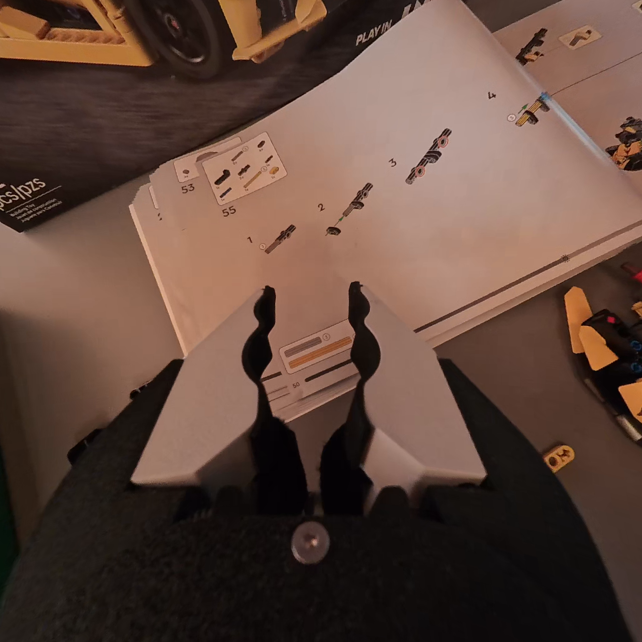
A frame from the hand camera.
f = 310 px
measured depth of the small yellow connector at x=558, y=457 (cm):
16.3
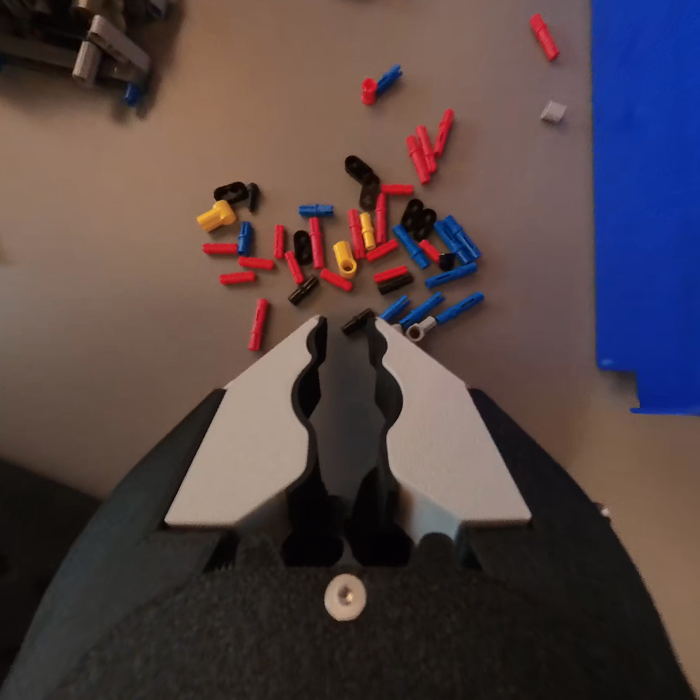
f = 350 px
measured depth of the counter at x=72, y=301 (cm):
15.8
